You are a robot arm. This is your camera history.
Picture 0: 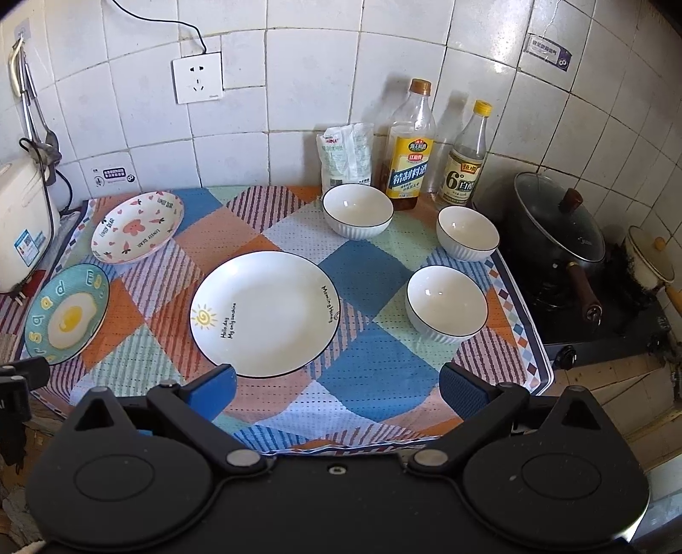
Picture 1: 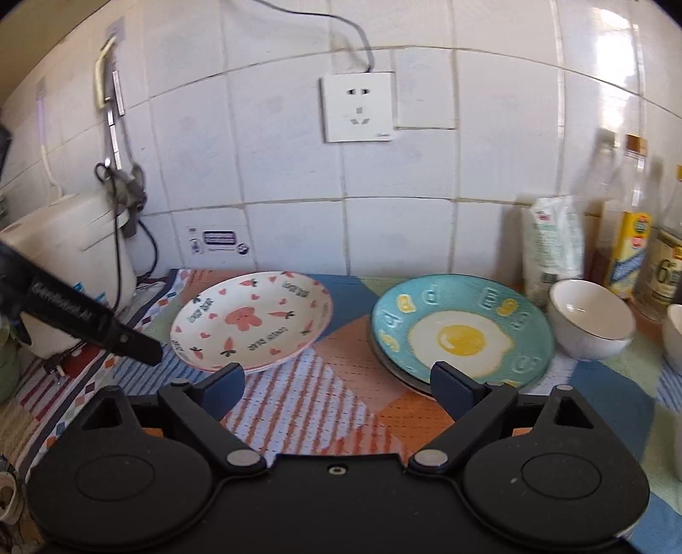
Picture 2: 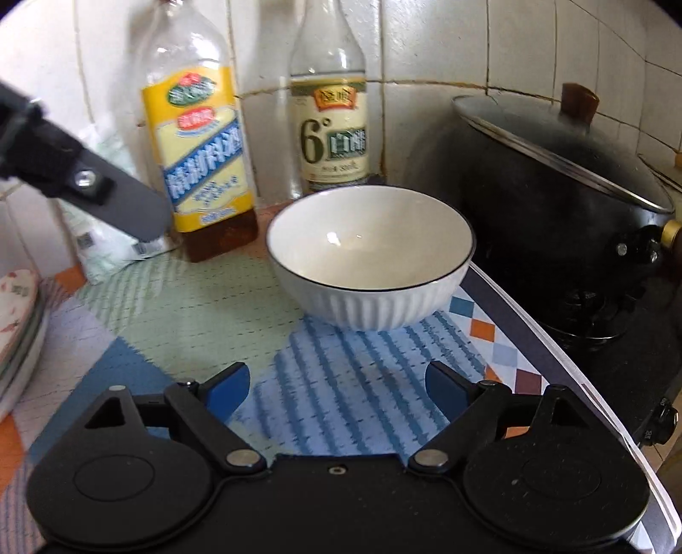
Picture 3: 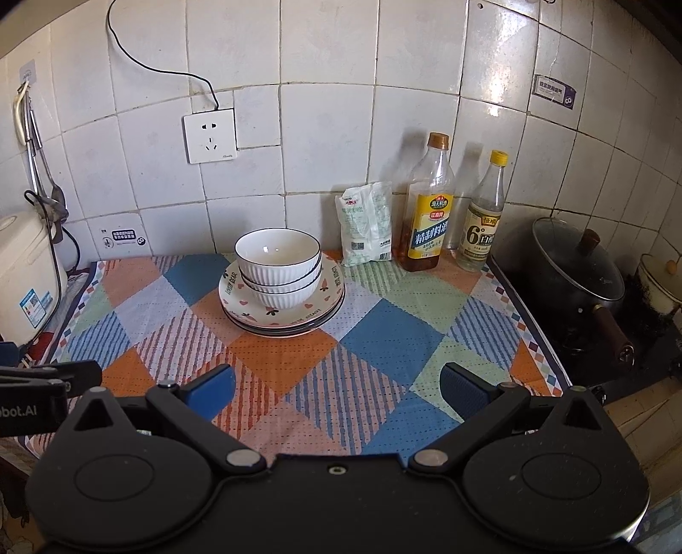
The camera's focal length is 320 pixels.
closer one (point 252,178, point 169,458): Point 169,458
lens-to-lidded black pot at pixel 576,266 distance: 18.0 inches
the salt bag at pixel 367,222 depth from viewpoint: 21.0 inches
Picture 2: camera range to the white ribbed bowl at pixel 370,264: 8.1 inches
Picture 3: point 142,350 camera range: 16.6 inches
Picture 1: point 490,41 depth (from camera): 10.5 inches
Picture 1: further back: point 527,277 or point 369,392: Point 527,277
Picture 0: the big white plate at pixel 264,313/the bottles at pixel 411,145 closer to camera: The big white plate
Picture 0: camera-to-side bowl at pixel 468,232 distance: 21.1 inches
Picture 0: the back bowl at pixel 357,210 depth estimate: 21.4 inches
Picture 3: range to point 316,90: 16.1 inches
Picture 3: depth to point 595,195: 21.0 inches
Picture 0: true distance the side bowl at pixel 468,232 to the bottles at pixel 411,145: 7.3 inches
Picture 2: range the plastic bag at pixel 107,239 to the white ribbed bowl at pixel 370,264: 8.6 inches
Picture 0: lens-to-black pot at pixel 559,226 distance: 20.6 inches
